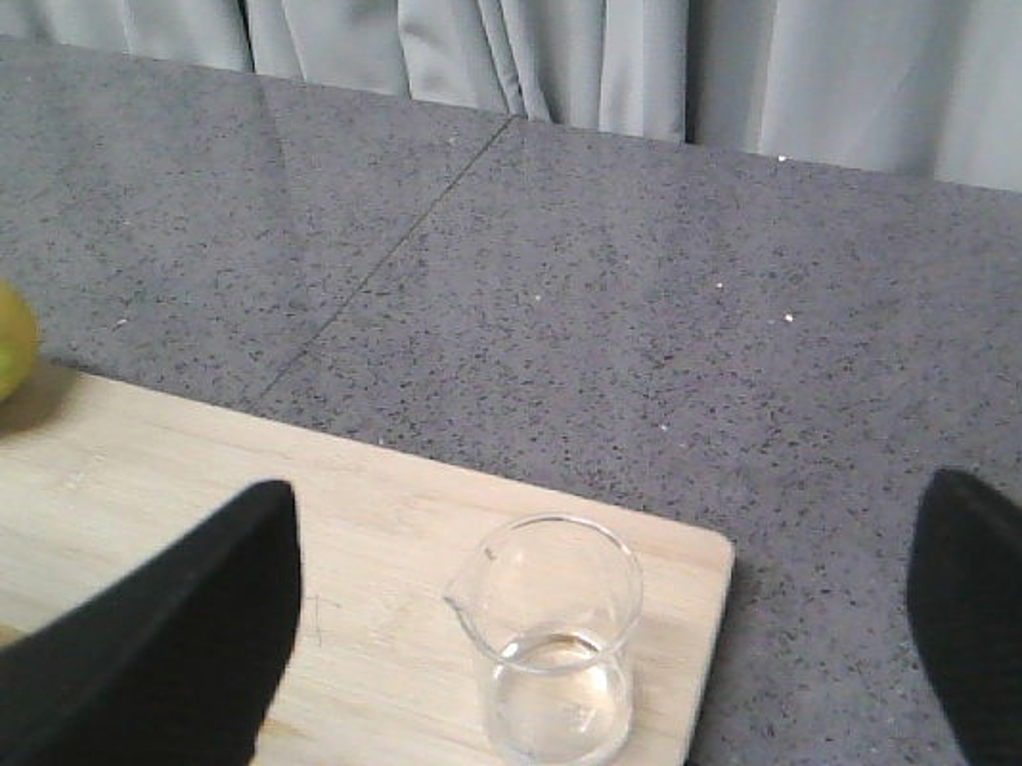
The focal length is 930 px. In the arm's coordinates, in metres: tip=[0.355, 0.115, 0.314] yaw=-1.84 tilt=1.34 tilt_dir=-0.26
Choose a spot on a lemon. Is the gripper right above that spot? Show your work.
Lemon: pixel (20, 326)
Spot straight below the gripper: below the image
Gap right in the image ≈ -0.235 m
Gap up in the image ≈ 0.220 m
Image right, in the arm's axes = (cos(yaw), sin(yaw)) = (cos(-1.84), sin(-1.84)) = (-0.266, -0.964)
Image up, in the arm's axes = (-sin(yaw), cos(yaw)) = (0.964, -0.266)
Move = gap right × image right + gap up × image up = -0.235 × (-0.266, -0.964) + 0.220 × (0.964, -0.266) = (0.275, 0.168) m
New position = tip + move = (0.355, 0.115) + (0.275, 0.168) = (0.630, 0.283) m
Length of the move = √(0.275² + 0.168²) = 0.322 m
Lined up (within 0.02 m)? 0.322 ≥ 0.02, so no
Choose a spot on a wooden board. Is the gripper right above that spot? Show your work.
Wooden board: pixel (111, 468)
Spot straight below the gripper: below the image
Gap right in the image ≈ -0.197 m
Gap up in the image ≈ 0.182 m
Image right, in the arm's axes = (cos(yaw), sin(yaw)) = (cos(-1.84), sin(-1.84)) = (-0.266, -0.964)
Image up, in the arm's axes = (-sin(yaw), cos(yaw)) = (0.964, -0.266)
Move = gap right × image right + gap up × image up = -0.197 × (-0.266, -0.964) + 0.182 × (0.964, -0.266) = (0.228, 0.141) m
New position = tip + move = (0.355, 0.115) + (0.228, 0.141) = (0.583, 0.256) m
Length of the move = √(0.228² + 0.141²) = 0.268 m
Lined up (within 0.02 m)? 0.268 ≥ 0.02, so no
